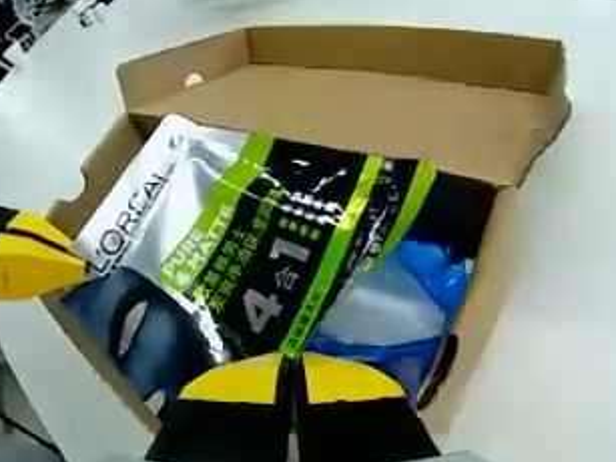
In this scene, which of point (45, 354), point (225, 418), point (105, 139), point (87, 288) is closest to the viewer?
point (225, 418)

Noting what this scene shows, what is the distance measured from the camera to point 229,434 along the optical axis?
0.241ft

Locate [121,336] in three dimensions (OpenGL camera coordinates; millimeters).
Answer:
(-77, -46, -162)

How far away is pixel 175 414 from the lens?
7.7 centimetres

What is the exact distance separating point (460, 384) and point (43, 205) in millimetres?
529

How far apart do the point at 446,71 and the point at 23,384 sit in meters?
0.472

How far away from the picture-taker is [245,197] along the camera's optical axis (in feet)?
0.539

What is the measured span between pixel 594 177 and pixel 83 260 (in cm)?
29.3

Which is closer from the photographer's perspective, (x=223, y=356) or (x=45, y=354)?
(x=223, y=356)

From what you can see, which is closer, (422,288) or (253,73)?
(422,288)

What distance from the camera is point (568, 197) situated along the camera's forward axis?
0.737 feet

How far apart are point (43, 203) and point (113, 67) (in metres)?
0.292

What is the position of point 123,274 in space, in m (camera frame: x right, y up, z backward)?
(-0.081, -0.021, -0.174)

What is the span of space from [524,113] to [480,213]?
95 mm

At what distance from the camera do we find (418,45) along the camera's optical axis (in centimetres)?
28.9

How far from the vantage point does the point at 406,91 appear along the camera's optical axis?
10.90 inches

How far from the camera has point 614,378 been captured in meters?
0.165

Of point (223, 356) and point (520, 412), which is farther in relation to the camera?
point (520, 412)

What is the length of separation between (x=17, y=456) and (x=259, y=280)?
0.969 ft

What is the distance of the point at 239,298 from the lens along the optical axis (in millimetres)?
150

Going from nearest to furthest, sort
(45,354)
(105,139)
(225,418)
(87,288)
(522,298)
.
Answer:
(225,418)
(87,288)
(522,298)
(105,139)
(45,354)

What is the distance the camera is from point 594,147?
23.1 cm

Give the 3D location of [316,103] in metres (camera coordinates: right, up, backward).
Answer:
(0.006, 0.084, -0.271)
